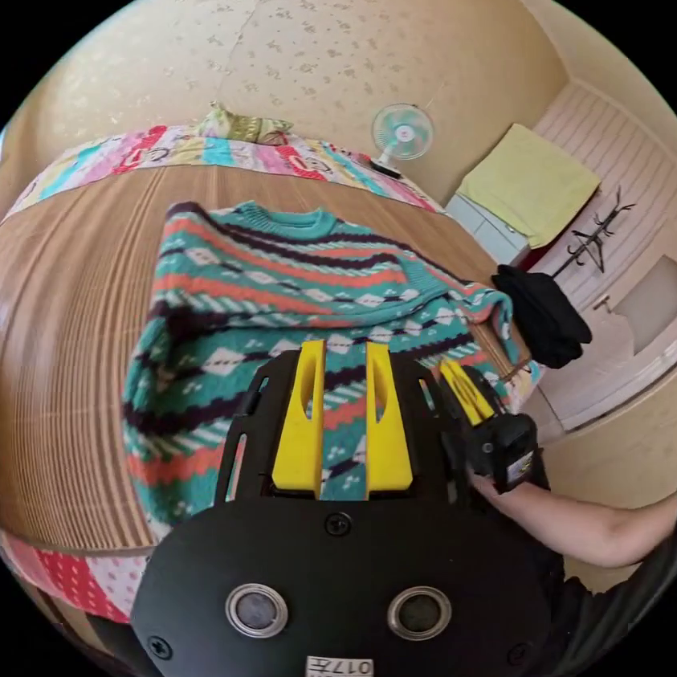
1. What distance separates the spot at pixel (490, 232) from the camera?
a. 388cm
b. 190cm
b
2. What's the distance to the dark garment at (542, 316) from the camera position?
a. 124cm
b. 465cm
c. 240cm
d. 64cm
d
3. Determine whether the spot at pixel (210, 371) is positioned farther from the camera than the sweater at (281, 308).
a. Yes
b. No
b
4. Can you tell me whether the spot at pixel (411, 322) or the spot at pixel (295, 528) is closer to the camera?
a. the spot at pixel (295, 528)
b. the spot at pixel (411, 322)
a
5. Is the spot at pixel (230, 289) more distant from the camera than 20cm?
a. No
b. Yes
b
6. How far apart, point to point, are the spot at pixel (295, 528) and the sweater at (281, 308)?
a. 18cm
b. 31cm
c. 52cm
b
